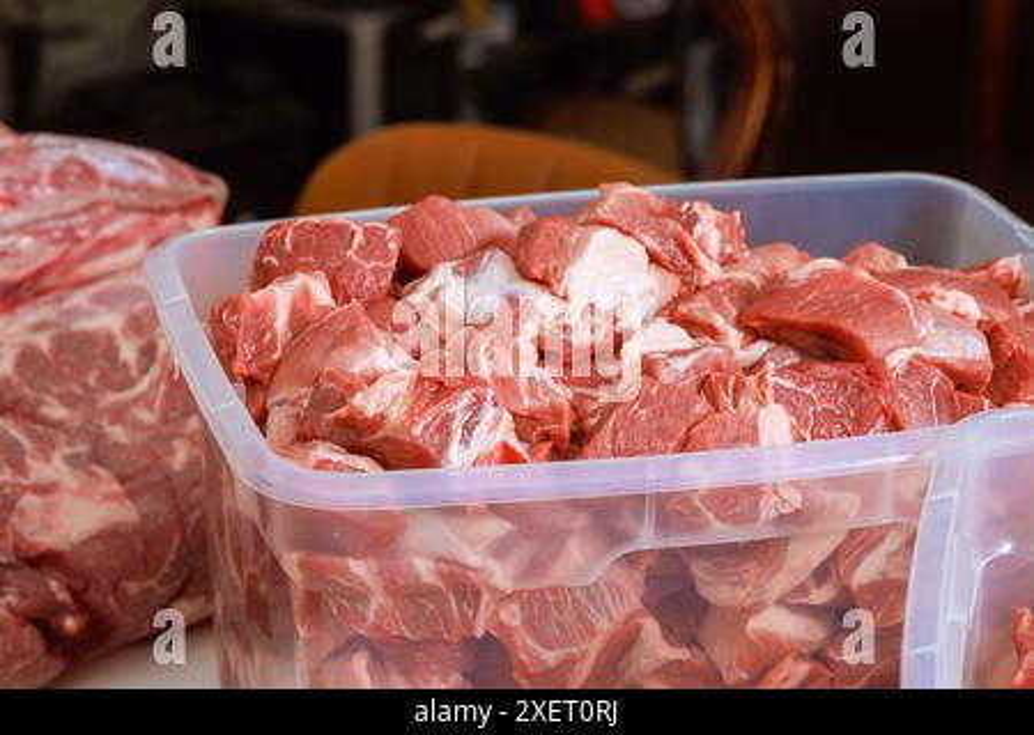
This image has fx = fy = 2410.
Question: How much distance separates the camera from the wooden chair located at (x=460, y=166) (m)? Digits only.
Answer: 2.12

